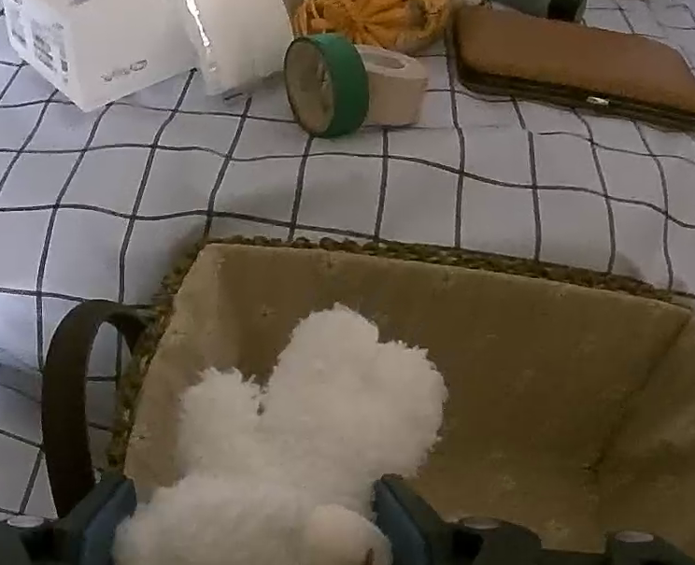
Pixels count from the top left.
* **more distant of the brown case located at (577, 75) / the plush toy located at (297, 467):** the brown case
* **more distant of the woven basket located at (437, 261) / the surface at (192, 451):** the woven basket located at (437, 261)
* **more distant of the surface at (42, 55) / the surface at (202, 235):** the surface at (42, 55)
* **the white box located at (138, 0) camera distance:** 0.301 m
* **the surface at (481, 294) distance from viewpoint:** 0.276 m
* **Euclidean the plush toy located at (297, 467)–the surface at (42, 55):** 0.280 m
